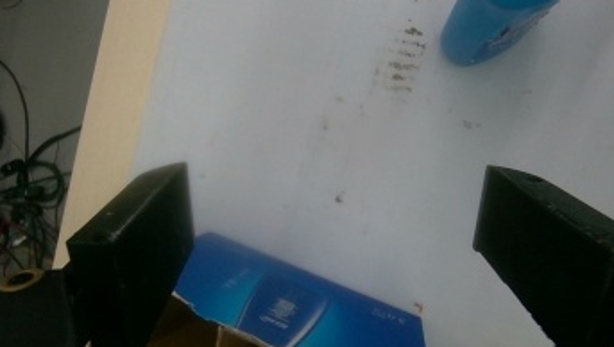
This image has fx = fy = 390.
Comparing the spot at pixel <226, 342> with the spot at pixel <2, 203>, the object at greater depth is the spot at pixel <2, 203>.
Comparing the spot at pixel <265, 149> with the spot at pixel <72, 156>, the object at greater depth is the spot at pixel <72, 156>.
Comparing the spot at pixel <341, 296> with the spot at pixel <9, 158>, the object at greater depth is the spot at pixel <9, 158>.
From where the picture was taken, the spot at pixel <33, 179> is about 1.25 meters away.
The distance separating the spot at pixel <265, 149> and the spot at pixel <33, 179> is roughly 1.20 meters.
